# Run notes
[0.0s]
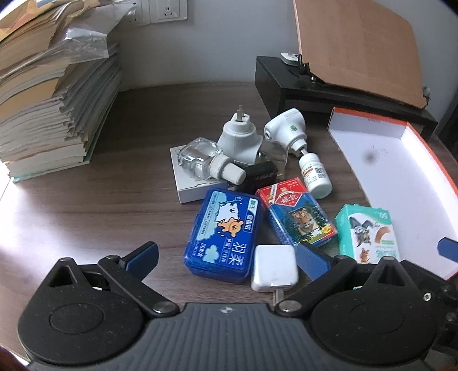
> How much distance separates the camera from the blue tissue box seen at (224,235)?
approx. 18.9 cm
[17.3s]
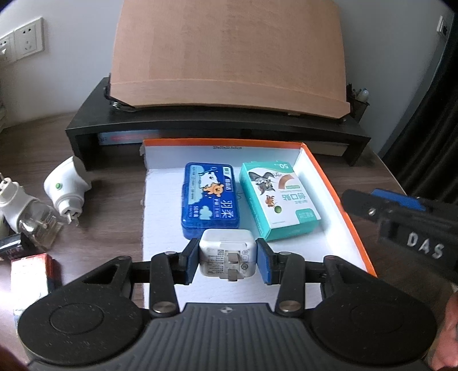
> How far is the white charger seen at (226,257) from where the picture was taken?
approx. 13.3 cm
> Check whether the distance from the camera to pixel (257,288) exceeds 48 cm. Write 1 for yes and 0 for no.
0
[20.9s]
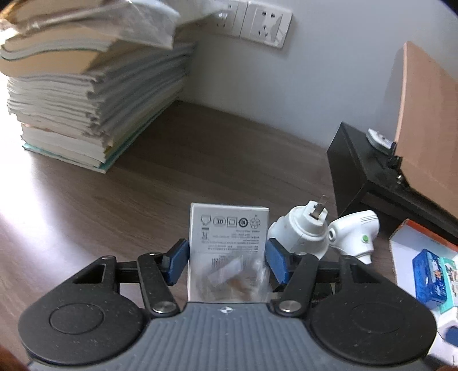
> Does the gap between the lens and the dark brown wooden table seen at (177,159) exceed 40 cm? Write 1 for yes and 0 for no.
0
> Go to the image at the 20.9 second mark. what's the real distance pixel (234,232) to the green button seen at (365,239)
approx. 15.8 cm
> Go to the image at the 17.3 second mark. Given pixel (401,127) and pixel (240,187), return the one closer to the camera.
pixel (240,187)
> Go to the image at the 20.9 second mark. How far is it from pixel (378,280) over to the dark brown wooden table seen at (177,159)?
approx. 27.0 cm
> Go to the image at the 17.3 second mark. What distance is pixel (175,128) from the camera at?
approx. 24.8 cm
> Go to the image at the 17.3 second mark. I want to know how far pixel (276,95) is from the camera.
approx. 27.4 cm
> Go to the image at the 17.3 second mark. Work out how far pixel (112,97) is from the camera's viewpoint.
approx. 22.3 cm
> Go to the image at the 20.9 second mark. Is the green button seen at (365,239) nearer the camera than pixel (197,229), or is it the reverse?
pixel (197,229)
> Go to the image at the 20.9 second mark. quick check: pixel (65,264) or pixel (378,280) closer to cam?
pixel (378,280)
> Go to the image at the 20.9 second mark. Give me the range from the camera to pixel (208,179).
approx. 27.4 cm
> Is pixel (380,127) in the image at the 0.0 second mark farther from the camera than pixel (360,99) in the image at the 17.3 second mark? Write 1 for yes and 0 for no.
0
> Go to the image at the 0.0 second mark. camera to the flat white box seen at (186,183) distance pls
approx. 23.5 cm
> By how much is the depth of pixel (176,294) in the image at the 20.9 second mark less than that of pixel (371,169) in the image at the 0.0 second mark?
13.3 cm
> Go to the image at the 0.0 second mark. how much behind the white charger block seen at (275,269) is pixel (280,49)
approx. 24.5 cm
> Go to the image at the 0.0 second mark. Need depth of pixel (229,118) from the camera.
approx. 36.6 cm
